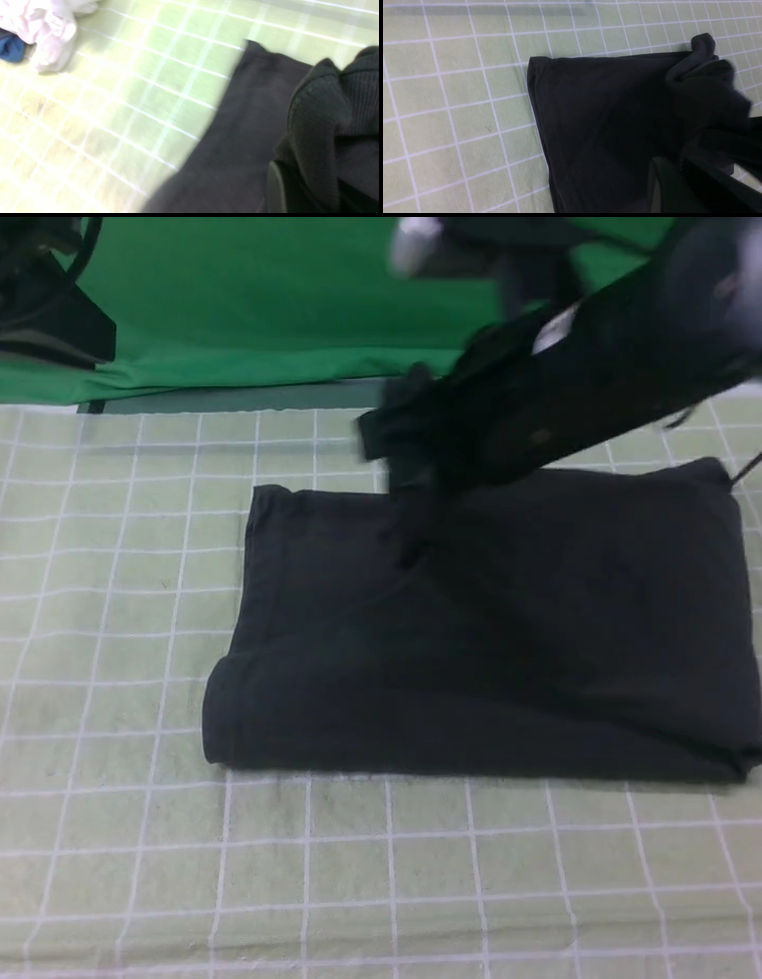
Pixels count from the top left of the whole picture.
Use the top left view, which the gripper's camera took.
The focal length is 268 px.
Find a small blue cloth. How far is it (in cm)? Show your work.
Position in the image: (12, 48)
Edges: (13, 33), (13, 62)
Size in the image = 62 − 33 = 29 px
Real size ≈ 4.8 cm
Distance = focal length × real size / size in the image = 268 × 4.8 / 29 = 44.4 cm
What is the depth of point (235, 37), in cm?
33.3
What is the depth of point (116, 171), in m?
0.328
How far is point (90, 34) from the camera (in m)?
0.420
